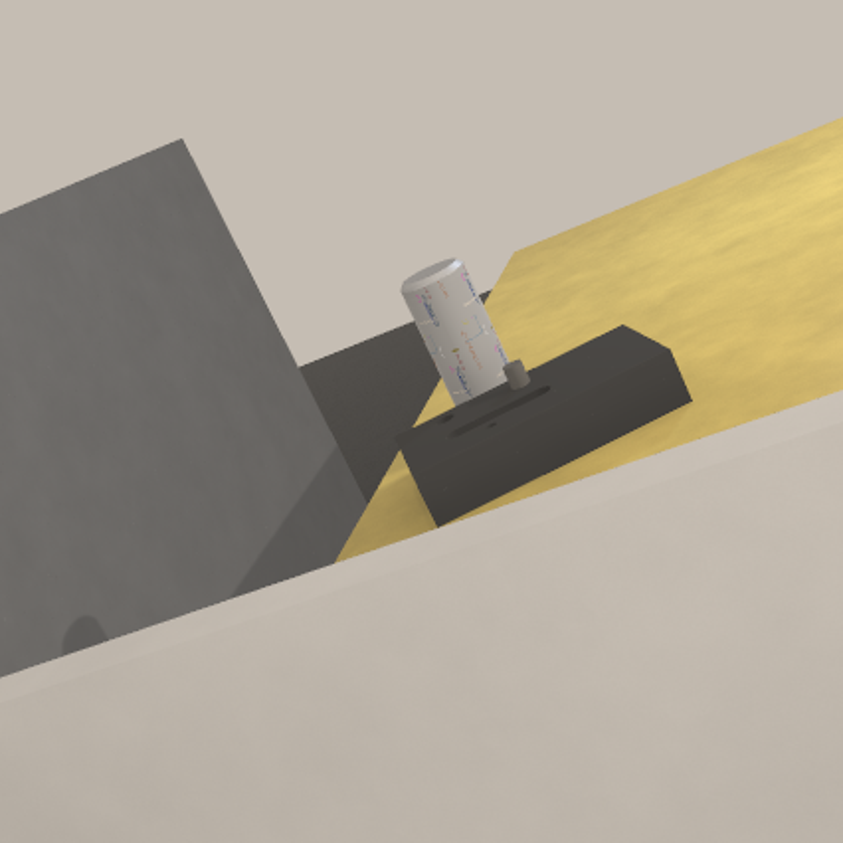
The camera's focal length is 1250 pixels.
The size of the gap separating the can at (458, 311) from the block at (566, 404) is 1.6 cm.
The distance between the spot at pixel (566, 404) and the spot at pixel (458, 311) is 14.5 cm.
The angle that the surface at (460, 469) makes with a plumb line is 0°.
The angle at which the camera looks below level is 15°.
